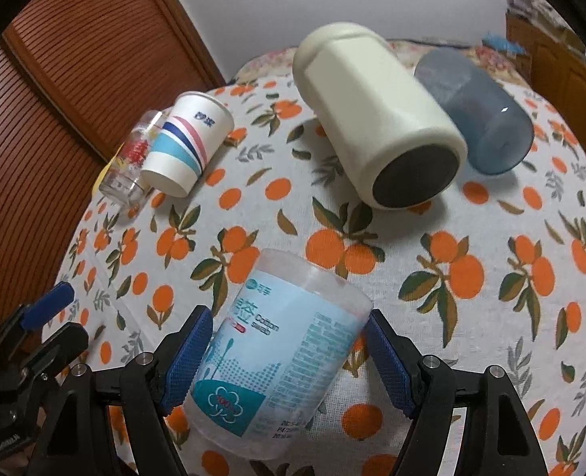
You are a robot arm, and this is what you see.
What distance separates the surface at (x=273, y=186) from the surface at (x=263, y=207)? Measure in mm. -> Estimated: 21 millimeters.
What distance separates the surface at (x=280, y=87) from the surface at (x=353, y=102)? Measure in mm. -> Estimated: 209 millimeters.
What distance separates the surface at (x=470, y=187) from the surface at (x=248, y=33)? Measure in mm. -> Estimated: 2200 millimeters.
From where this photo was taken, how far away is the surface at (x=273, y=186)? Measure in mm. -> The camera is 188 millimeters from the surface at (x=273, y=186).
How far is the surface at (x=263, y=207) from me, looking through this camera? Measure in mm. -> About 180 millimeters.
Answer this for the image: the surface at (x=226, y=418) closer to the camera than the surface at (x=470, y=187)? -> Yes.
